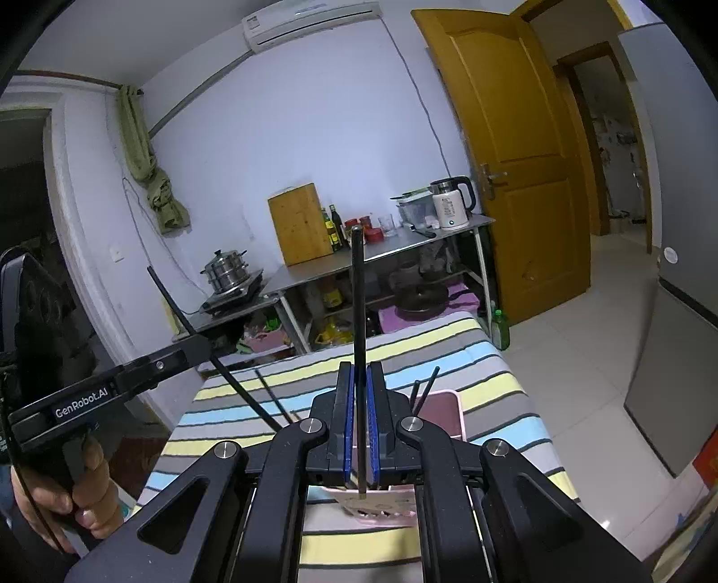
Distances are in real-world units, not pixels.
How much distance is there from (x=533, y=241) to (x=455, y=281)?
0.548 metres

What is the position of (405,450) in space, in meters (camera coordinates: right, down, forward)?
(0.015, 0.045, 0.073)

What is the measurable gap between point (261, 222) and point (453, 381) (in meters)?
1.537

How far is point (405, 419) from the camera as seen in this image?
82 millimetres

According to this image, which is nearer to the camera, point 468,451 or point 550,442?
point 468,451

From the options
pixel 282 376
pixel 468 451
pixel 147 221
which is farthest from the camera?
pixel 147 221

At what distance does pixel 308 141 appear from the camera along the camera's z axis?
1.443 m

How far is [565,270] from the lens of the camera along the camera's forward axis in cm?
142.0

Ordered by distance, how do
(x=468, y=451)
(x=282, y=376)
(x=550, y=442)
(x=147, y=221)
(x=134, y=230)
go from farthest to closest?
(x=147, y=221), (x=134, y=230), (x=282, y=376), (x=550, y=442), (x=468, y=451)

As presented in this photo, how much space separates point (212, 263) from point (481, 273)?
144.0 centimetres

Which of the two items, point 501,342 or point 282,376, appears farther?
point 501,342

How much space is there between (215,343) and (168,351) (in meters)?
1.567

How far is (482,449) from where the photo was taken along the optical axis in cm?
6.8

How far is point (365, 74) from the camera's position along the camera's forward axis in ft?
4.151

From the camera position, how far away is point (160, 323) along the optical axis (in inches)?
50.21

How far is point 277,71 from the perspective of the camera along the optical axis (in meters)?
1.232

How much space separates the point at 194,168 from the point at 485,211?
179.0 cm

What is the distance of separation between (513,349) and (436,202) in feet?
3.014

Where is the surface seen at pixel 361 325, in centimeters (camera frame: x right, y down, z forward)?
(0.2, 1.0, 11.5)

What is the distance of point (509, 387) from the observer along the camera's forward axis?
37.9 centimetres

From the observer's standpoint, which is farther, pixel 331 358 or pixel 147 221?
pixel 147 221

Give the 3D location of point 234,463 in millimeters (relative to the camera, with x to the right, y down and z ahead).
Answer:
(-33, 44, 60)

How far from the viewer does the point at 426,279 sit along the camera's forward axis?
1.579 meters
